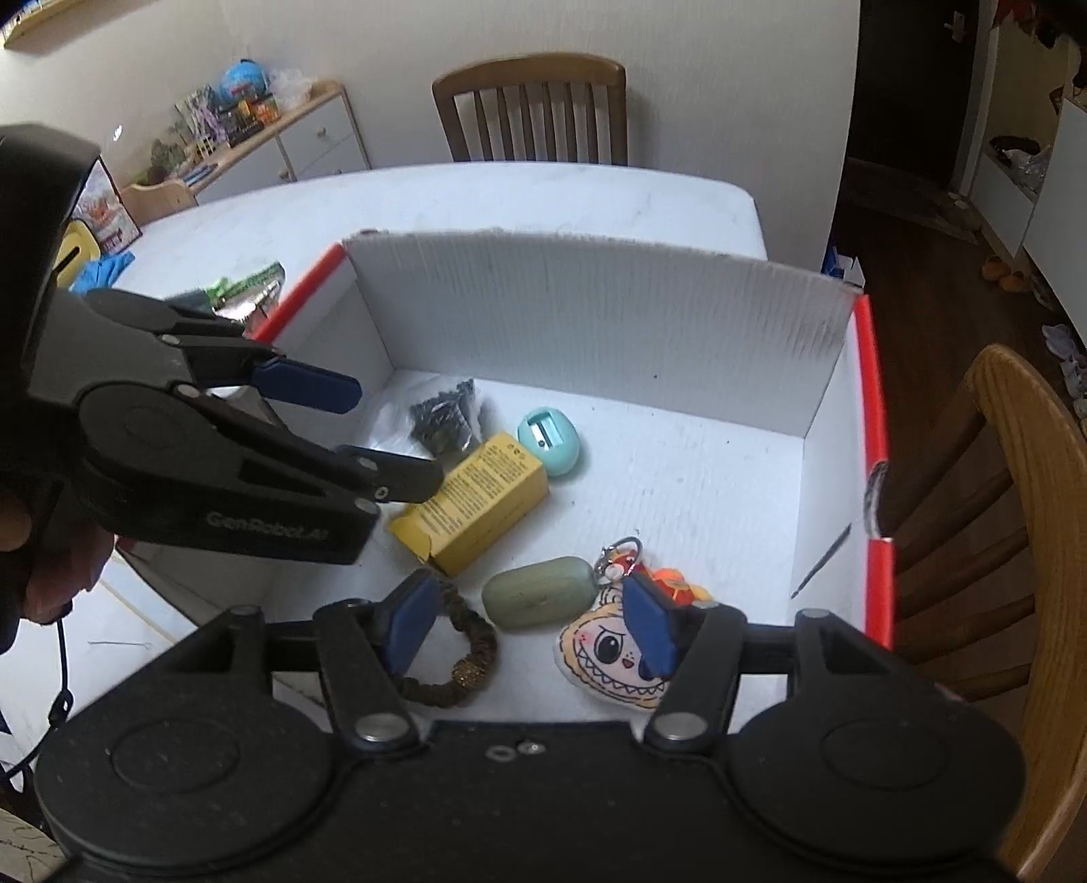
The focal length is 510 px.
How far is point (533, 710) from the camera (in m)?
0.21
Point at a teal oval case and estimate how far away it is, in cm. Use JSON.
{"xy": [549, 435], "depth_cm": 26.6}
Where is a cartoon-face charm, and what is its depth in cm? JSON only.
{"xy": [615, 653], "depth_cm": 18.2}
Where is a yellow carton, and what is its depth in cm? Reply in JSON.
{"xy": [476, 500], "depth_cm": 23.5}
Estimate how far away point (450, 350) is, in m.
0.31
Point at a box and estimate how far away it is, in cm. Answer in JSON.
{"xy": [838, 498], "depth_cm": 17.2}
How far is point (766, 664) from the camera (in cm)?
8.3
